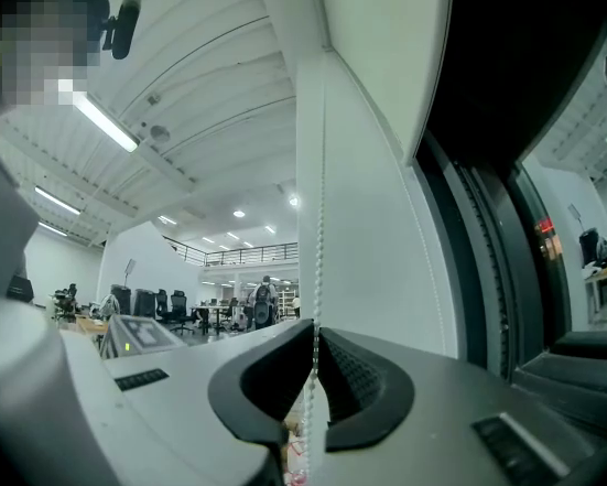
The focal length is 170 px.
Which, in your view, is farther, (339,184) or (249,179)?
(249,179)

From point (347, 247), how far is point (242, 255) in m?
4.248

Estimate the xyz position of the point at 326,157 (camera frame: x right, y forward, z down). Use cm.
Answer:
(4.9, 34.0, -19.0)

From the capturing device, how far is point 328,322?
0.236m

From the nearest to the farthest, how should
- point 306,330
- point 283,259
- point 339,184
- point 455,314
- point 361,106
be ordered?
point 306,330
point 455,314
point 339,184
point 361,106
point 283,259

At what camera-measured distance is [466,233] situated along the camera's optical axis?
0.190 meters

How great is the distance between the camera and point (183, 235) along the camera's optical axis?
405.0cm

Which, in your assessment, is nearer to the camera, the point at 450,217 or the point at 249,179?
the point at 450,217

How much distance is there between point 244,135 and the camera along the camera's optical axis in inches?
59.34

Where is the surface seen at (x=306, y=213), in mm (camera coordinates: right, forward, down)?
(6, 302, -55)

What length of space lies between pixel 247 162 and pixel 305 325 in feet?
7.118

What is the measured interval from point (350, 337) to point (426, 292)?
20.3 cm

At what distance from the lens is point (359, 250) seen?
0.848 ft

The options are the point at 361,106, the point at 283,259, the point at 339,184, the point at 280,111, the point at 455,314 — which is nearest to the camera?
the point at 455,314

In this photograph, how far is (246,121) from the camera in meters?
1.365

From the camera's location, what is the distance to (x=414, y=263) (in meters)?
0.227

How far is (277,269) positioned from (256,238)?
0.907 m

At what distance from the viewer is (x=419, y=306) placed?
0.206 metres

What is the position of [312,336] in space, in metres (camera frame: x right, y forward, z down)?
(0.005, 0.095, 0.058)

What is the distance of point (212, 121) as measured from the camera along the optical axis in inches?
51.19

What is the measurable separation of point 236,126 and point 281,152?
1.873 feet

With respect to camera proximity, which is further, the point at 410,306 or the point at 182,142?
the point at 182,142

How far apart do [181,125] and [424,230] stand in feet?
6.876
